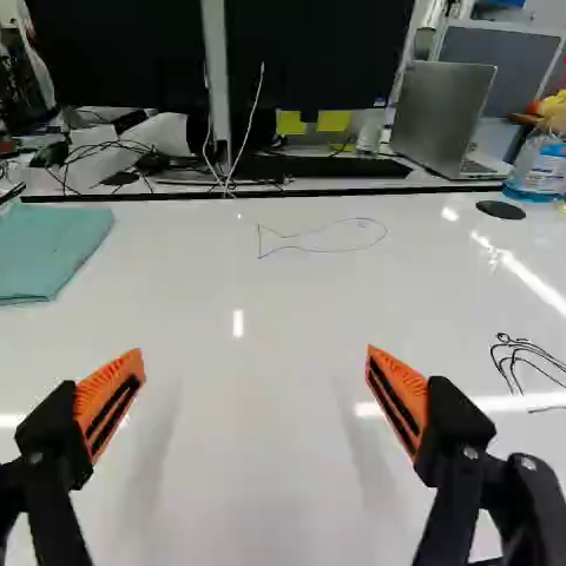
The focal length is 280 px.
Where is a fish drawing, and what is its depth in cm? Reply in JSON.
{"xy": [349, 235], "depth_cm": 49.7}
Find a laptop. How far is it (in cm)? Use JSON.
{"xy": [443, 94], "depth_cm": 66.2}
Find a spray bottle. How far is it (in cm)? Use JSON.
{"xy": [553, 147], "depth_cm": 54.4}
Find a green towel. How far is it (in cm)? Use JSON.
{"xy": [19, 258], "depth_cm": 40.3}
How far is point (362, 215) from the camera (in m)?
0.556
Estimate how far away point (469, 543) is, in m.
0.078
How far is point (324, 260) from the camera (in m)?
0.437
